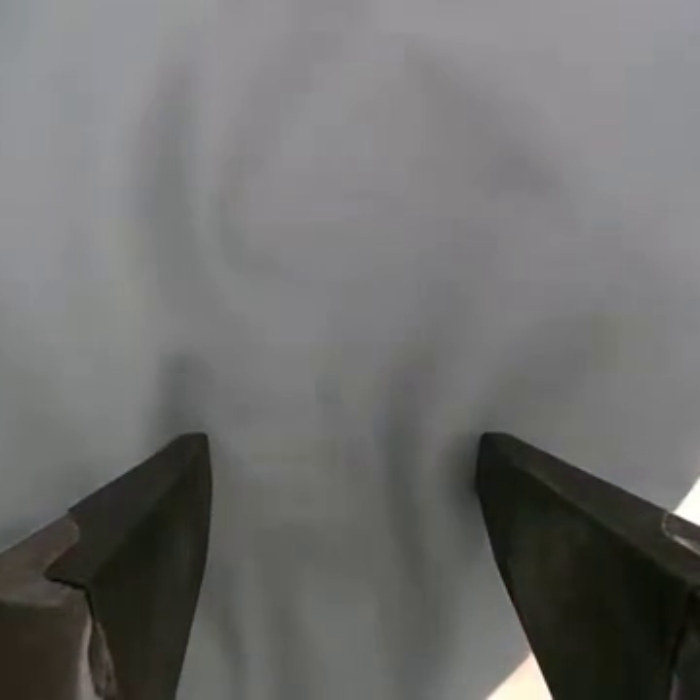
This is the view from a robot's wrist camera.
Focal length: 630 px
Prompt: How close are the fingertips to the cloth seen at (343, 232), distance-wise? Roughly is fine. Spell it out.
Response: Two inches.

